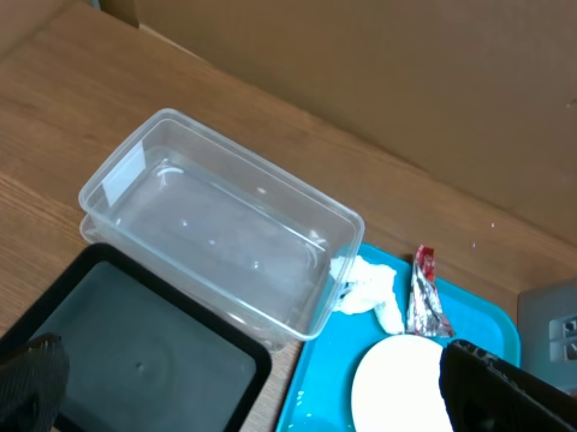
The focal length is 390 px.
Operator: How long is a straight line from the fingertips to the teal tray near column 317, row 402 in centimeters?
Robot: 44.7
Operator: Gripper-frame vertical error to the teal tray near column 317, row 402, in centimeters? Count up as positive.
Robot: -35.1
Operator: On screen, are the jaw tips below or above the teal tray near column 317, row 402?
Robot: above
